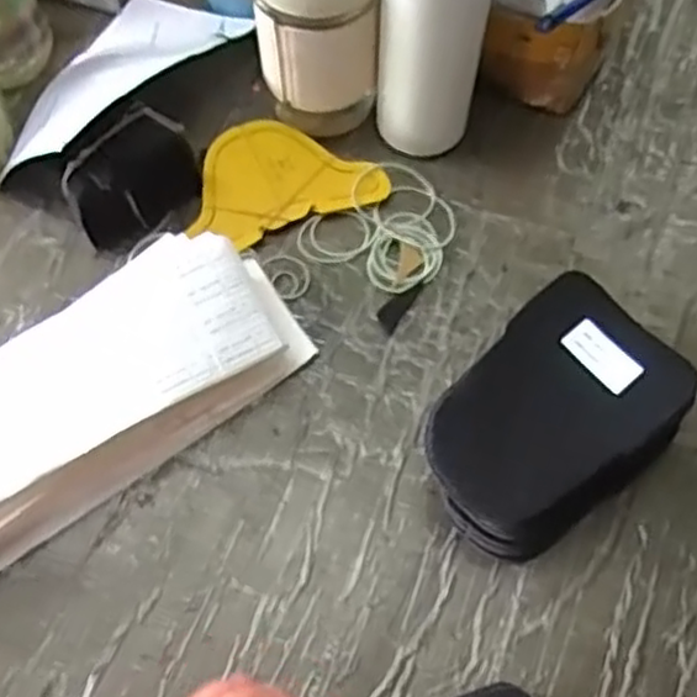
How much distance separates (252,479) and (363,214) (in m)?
0.194

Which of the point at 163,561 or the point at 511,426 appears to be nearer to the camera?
the point at 511,426

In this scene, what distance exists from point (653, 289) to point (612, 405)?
14.6 centimetres

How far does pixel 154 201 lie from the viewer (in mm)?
563

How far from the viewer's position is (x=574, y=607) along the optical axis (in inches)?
18.64

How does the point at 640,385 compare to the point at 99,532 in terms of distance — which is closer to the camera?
the point at 640,385

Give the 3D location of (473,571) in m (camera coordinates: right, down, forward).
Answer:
(0.071, 0.127, 0.483)

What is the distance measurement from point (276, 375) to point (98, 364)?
107 mm

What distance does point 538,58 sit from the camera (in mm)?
557

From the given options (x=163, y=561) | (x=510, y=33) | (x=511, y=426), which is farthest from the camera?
(x=510, y=33)

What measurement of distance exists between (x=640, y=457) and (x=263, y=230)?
0.278 meters

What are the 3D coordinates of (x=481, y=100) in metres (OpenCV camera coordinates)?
(0.097, -0.181, 0.617)

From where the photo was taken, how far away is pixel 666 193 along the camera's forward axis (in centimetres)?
58.1

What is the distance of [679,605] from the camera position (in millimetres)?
475

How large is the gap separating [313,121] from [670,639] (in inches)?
15.69

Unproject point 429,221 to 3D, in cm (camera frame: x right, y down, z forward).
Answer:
(5.5, -8.6, 57.3)

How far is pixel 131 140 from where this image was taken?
537 mm

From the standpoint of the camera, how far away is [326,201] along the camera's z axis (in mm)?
571

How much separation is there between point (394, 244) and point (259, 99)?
6.46 inches

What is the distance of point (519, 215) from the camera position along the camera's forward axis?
0.575 metres

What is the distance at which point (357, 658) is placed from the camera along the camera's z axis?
46.4cm

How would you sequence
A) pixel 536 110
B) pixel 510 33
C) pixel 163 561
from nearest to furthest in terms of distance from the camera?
1. pixel 163 561
2. pixel 510 33
3. pixel 536 110

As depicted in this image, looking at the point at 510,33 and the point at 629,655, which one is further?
the point at 510,33
